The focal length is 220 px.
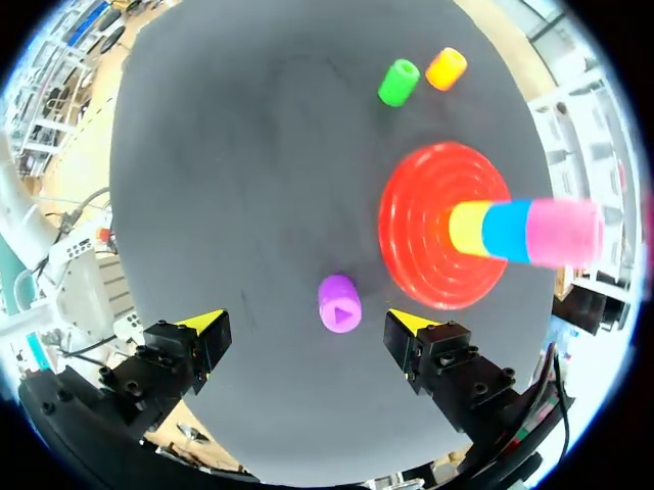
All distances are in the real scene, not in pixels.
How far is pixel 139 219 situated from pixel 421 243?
0.324 meters

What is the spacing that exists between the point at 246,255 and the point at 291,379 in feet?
0.518

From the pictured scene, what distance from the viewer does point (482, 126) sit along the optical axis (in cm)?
17.5

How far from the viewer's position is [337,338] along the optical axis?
0.210 meters

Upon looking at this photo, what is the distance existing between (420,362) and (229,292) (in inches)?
7.70

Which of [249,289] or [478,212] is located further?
[249,289]

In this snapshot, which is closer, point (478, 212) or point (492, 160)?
point (478, 212)

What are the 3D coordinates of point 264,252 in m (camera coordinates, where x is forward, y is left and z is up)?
(0.205, 0.049, -0.013)

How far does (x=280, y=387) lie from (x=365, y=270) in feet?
0.599

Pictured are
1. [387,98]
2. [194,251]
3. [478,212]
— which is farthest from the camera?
[194,251]

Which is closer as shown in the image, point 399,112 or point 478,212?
point 478,212

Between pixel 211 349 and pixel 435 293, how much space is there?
0.192 metres

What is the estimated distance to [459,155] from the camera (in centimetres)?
16.5

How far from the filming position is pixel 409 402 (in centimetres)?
21.7

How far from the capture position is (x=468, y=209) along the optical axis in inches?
5.81

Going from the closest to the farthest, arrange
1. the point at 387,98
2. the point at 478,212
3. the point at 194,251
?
the point at 478,212, the point at 387,98, the point at 194,251

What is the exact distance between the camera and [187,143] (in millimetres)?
197

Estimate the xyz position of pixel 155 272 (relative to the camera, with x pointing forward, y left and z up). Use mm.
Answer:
(216, 200, -42)

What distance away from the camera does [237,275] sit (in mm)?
209

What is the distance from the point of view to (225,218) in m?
0.203

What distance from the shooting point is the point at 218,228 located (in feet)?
0.672

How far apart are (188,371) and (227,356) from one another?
0.657ft

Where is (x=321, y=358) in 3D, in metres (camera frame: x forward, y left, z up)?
(0.214, -0.007, -0.133)
